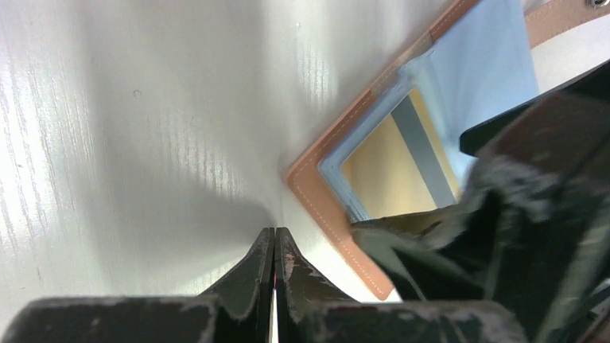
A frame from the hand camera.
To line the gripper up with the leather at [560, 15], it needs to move 186 mm right.
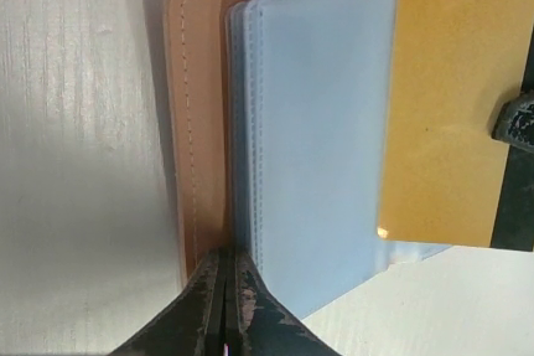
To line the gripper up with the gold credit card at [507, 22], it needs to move 74 mm right.
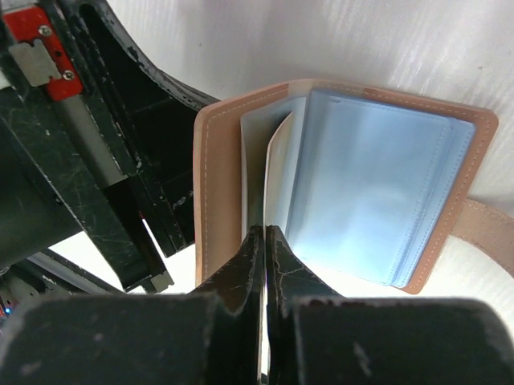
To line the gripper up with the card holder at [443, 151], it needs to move 83 mm right.
